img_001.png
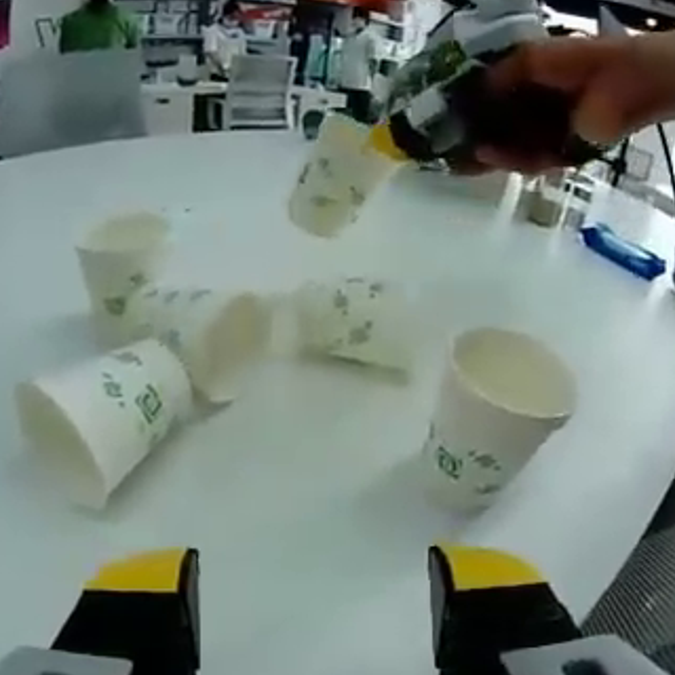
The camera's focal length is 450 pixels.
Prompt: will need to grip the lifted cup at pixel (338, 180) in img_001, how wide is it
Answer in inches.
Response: Just about 2.2 inches.

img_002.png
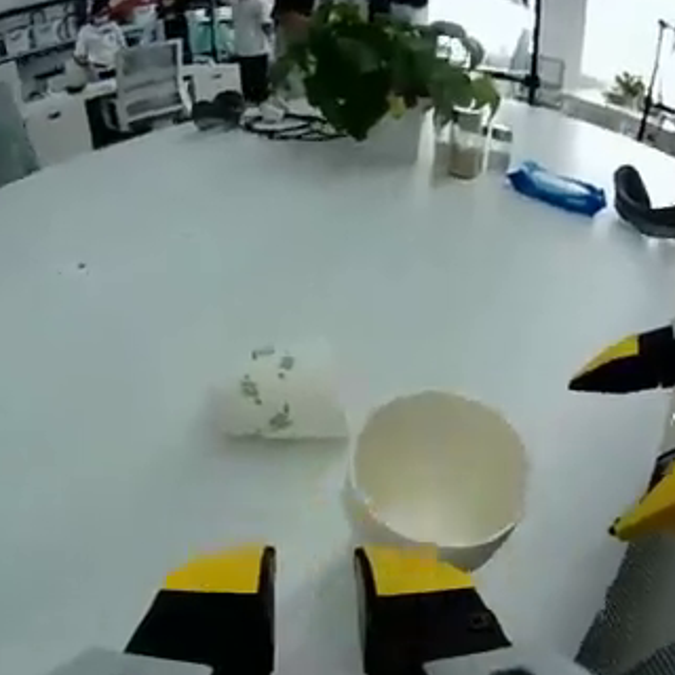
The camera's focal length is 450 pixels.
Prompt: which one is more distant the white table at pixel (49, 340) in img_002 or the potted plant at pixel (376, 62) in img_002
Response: The more distant is the potted plant.

